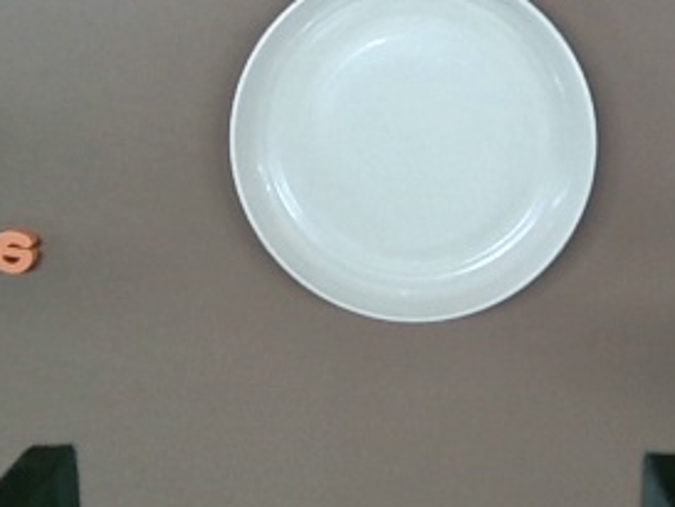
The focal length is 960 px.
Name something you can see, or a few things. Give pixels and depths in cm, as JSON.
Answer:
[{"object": "beige plate", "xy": [414, 139], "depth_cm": 53.2}]

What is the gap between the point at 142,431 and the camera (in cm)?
60.8

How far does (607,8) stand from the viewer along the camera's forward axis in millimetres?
501

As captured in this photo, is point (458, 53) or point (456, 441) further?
point (456, 441)

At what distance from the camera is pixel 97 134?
563 mm

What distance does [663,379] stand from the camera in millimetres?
550

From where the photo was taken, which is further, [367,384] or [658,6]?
[367,384]

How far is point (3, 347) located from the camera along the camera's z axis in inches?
23.91

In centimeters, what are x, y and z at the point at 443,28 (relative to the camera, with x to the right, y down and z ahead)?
(5.8, -12.3, 51.2)

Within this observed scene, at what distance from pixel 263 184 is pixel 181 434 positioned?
0.167 metres

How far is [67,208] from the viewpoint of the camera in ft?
1.897

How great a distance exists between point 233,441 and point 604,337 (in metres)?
0.229

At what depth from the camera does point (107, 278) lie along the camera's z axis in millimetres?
586

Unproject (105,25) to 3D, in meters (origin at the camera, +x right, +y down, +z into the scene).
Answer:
(-0.131, -0.130, 0.545)

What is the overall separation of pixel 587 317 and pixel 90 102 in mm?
311

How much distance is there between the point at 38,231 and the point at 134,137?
0.083 m

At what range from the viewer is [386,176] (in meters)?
0.539

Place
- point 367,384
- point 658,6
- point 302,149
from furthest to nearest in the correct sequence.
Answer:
point 367,384 → point 302,149 → point 658,6
